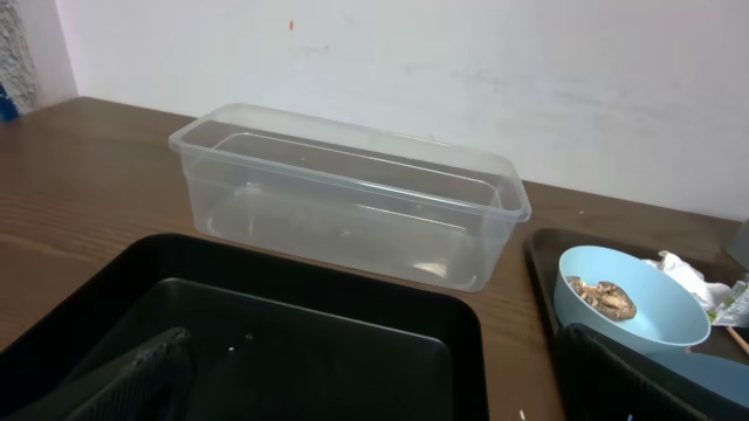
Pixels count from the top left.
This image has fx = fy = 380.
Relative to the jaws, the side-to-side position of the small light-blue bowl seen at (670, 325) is 10.1 in to the right.
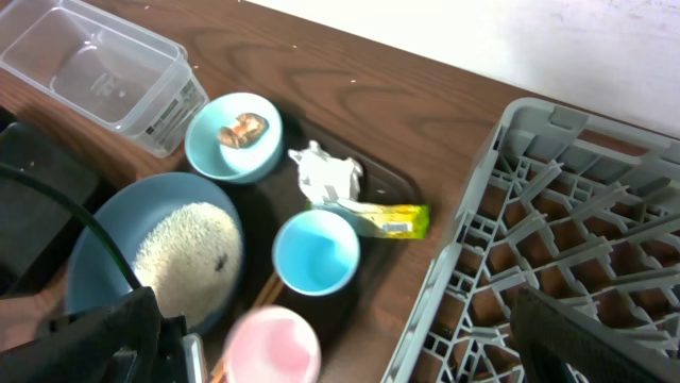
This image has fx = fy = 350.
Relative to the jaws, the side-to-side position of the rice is 7.1 in to the left.
